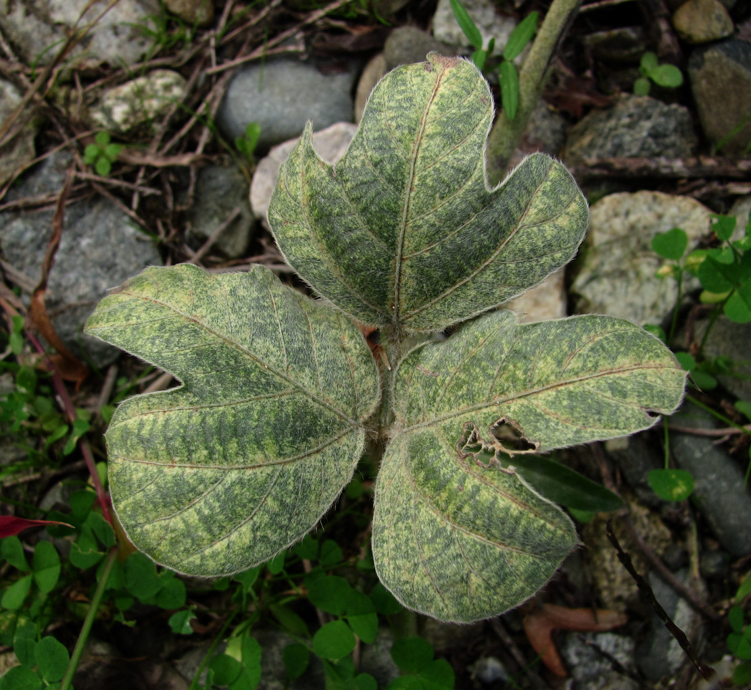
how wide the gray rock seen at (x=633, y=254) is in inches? approx. 1.7 inches
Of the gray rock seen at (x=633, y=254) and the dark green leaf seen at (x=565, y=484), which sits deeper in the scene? the gray rock
